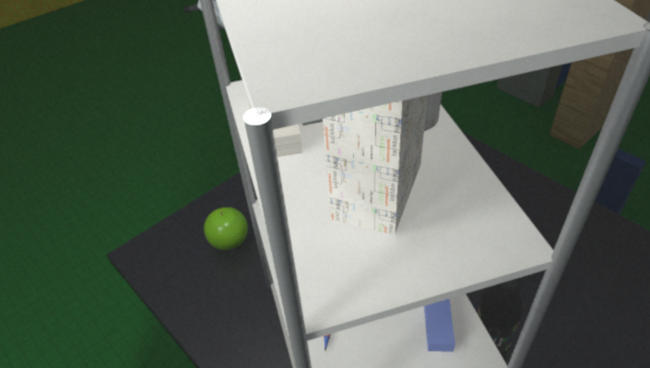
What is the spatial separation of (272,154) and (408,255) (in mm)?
227

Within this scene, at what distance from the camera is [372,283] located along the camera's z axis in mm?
444

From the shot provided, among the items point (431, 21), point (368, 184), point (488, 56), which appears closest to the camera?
point (488, 56)

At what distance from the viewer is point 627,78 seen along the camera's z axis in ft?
1.05

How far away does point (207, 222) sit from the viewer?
1.01m

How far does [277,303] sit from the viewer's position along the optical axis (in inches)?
36.88

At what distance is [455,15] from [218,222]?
2.456 feet

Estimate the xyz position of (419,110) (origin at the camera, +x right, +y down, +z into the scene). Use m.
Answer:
(0.082, -0.064, 0.460)

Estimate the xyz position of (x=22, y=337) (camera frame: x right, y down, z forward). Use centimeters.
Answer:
(-102.3, 51.8, 179.9)

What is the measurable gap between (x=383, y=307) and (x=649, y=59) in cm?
25.3

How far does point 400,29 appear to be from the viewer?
1.031 feet

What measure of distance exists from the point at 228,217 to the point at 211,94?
6.140 feet

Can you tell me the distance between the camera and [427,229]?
0.48 m

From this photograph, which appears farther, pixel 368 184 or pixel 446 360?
pixel 446 360

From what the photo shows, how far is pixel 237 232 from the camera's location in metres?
1.00

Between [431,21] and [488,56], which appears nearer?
[488,56]

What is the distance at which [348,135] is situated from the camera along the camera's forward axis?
0.41 m
